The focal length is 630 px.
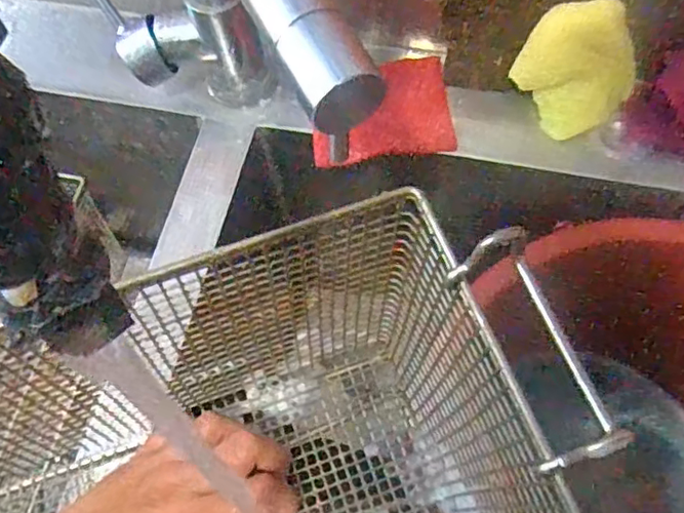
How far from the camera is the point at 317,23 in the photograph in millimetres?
207

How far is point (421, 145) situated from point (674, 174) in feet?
0.548

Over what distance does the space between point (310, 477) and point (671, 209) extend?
0.292 m

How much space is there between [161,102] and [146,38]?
6.7 cm

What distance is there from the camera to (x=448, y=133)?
0.434 meters

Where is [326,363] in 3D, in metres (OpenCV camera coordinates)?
(-0.009, 0.064, 0.373)

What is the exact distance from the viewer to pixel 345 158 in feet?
1.432

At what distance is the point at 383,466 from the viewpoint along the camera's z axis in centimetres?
35.4

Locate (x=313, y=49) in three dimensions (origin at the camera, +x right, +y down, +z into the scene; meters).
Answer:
(-0.009, -0.067, 0.202)

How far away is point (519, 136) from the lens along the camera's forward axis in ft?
1.459

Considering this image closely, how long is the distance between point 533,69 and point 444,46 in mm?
69

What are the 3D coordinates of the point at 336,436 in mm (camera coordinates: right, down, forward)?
(-3, 104, 361)

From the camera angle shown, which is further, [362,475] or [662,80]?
[662,80]

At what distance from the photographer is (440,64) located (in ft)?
1.502

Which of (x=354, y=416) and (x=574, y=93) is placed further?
(x=574, y=93)

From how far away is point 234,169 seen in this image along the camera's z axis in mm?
442

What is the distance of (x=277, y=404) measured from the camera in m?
0.369

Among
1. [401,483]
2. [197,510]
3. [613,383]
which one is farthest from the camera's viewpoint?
[613,383]

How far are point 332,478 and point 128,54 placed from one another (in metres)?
0.298

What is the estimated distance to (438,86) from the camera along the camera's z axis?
0.451 m

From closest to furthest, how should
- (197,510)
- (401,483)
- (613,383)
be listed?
(197,510), (401,483), (613,383)

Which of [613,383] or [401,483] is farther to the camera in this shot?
[613,383]

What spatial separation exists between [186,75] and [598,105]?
29.0 cm
